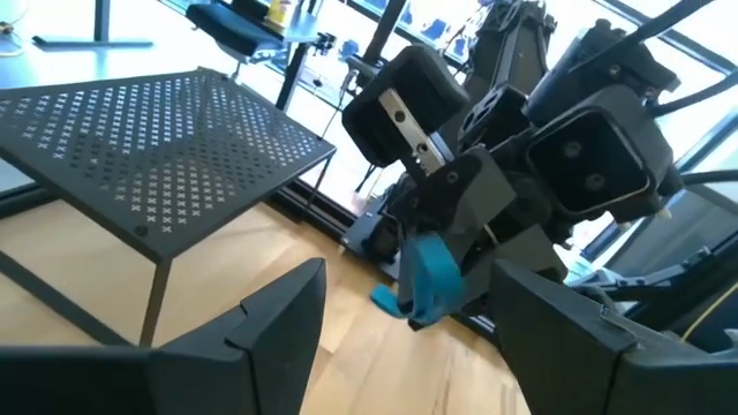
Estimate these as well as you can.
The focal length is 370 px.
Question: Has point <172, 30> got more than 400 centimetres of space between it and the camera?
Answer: No

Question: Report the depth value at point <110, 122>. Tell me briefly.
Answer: 36.4 centimetres, roughly.

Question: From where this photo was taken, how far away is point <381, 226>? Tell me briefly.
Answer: Depth: 60.0 centimetres.

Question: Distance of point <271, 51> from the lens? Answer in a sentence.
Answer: The depth is 224.6 centimetres.

